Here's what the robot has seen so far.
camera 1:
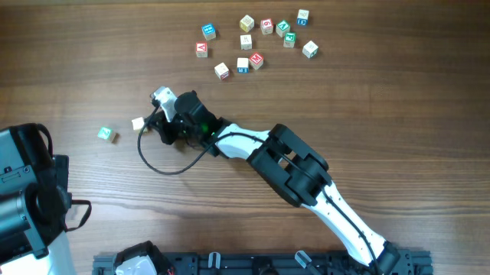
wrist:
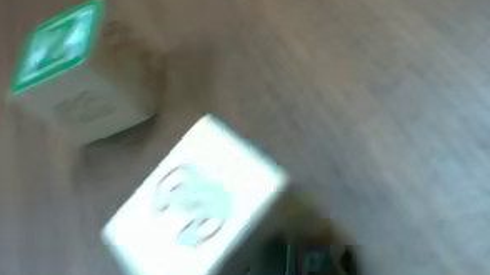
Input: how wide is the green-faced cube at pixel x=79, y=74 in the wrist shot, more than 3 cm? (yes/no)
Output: Yes
